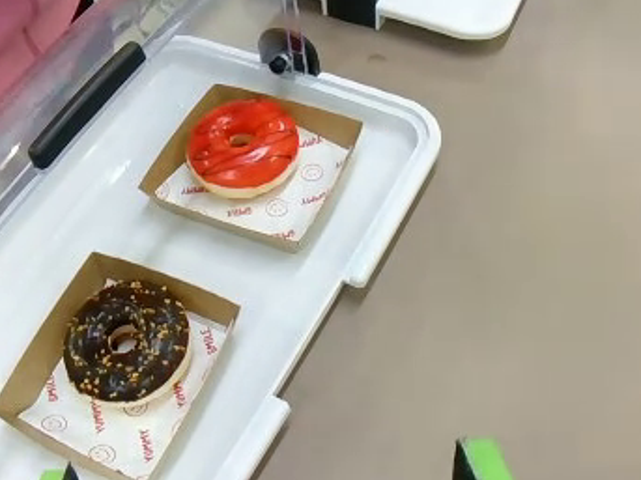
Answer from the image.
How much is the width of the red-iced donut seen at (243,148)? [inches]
3.5 inches.

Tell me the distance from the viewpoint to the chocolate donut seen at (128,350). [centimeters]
45.6 centimeters.

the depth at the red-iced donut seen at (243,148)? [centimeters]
53.1 centimeters.

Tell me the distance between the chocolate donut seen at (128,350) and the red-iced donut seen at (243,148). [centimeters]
18.6 centimeters.

